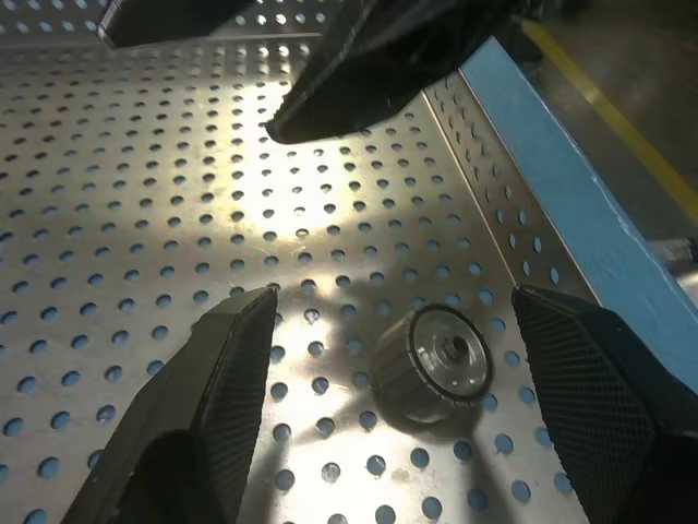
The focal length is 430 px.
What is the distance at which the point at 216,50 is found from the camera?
0.988ft

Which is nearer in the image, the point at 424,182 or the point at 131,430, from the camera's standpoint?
the point at 131,430

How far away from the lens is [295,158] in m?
0.232

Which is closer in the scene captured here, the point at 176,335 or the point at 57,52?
the point at 176,335

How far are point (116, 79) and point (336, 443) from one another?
0.887 feet

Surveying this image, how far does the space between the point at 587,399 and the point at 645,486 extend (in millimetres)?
15

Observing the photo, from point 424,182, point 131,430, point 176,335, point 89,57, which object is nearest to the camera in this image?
point 131,430

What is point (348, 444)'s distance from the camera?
14.2 cm

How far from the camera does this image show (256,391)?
0.087 m

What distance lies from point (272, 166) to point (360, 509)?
167mm

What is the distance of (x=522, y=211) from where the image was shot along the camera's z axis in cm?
17.9

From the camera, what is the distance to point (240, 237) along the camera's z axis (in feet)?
0.651

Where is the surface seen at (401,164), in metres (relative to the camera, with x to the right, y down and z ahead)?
(0.029, -0.055, 0.232)

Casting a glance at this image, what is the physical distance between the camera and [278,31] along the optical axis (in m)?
0.311

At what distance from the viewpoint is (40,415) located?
14.4 centimetres

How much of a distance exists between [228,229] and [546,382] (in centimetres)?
15.3

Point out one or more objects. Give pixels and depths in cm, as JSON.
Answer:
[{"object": "steel tray", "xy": [143, 186], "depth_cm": 21.6}]

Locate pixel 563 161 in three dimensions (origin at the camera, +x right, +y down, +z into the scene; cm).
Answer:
(11.2, -5.5, 22.1)
